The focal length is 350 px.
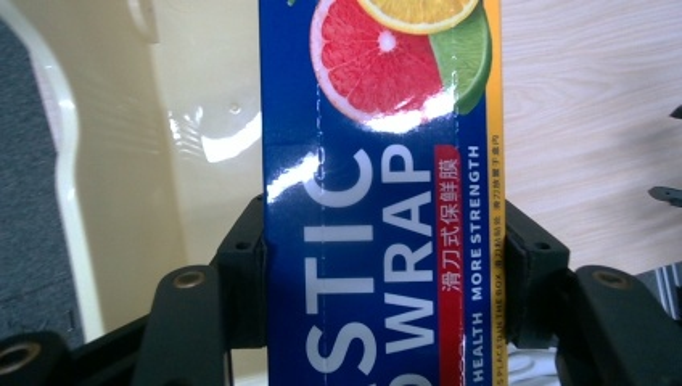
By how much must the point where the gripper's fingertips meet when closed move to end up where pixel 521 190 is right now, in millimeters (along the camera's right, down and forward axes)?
(202, -11, 295)

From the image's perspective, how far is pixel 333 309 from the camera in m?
0.078

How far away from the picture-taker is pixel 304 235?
0.078m

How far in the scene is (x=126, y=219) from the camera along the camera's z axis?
0.241 m

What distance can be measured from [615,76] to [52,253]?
4.237 ft

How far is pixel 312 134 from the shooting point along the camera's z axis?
79 millimetres

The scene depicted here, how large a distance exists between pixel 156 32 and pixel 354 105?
344 mm

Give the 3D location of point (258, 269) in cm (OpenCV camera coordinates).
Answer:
(-1.8, 1.6, 7.4)

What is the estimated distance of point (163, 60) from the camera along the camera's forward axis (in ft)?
1.111

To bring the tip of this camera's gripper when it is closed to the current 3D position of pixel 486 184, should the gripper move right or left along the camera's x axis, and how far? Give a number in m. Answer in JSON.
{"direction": "right", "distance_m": 0.023}

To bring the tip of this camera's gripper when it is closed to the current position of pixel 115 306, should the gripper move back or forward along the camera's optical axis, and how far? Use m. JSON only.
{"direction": "forward", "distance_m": 0.096}

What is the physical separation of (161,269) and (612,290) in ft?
0.975

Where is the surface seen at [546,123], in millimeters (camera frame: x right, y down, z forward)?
(242, -83, 411)

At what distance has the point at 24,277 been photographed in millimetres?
950

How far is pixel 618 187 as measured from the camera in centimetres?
43.0

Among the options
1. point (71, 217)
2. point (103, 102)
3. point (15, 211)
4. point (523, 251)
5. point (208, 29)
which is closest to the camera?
point (523, 251)

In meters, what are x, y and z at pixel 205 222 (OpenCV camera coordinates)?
(-0.135, 0.029, 0.346)

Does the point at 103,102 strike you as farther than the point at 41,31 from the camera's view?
Yes

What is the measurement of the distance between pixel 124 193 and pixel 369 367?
23.3cm

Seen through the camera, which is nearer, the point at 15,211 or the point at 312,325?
the point at 312,325

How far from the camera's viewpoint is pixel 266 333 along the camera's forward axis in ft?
0.256

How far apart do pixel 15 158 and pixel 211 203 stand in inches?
37.87

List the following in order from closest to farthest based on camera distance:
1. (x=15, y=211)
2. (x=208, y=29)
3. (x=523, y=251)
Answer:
(x=523, y=251) → (x=208, y=29) → (x=15, y=211)

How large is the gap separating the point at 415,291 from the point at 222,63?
1.107 feet

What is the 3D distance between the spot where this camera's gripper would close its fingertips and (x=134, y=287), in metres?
0.201

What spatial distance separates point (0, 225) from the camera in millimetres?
937

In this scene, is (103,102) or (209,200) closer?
(103,102)
